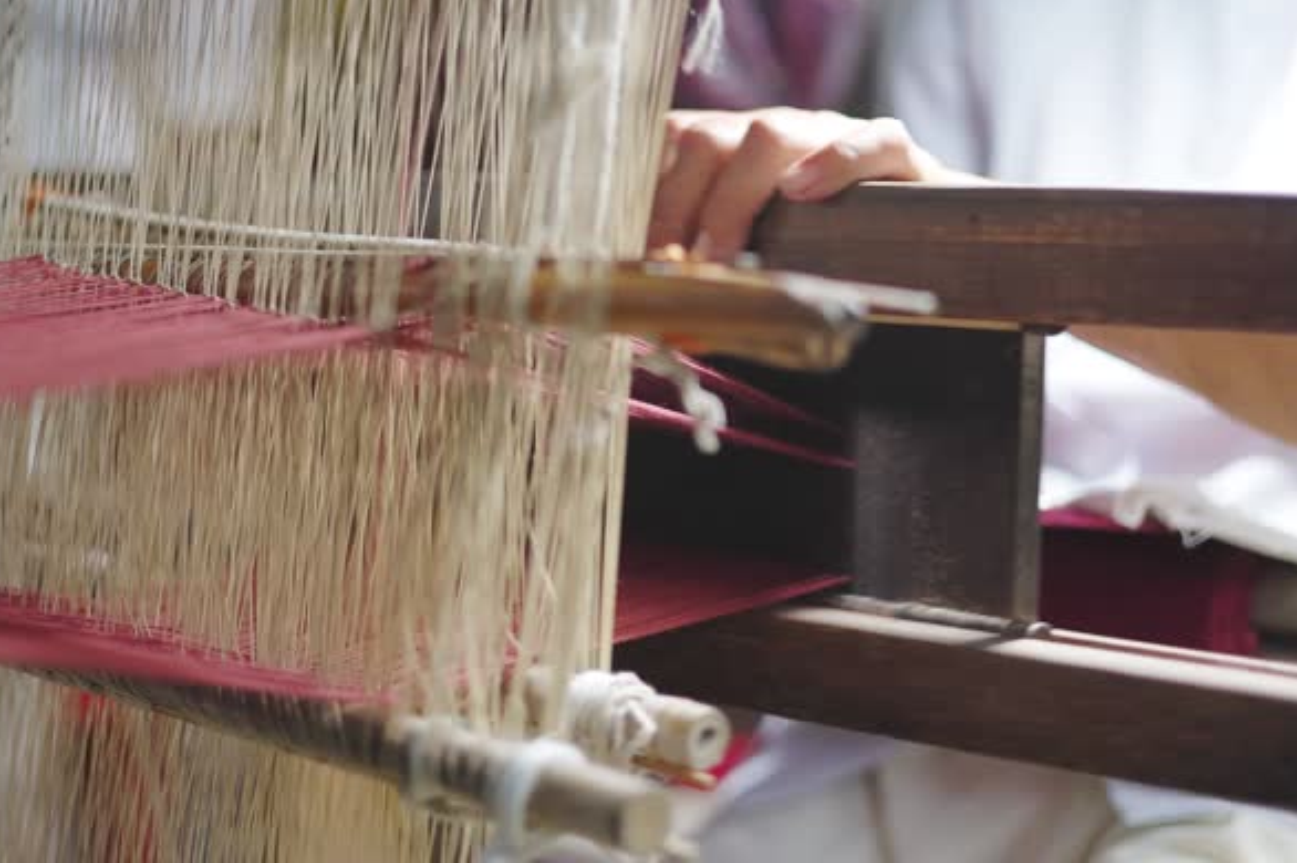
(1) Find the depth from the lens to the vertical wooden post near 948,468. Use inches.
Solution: Roughly 33.7 inches.
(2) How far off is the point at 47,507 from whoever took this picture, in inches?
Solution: Roughly 32.7 inches.
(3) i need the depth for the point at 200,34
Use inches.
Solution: Roughly 31.7 inches.
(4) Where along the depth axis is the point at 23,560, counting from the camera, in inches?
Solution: Roughly 32.7 inches.
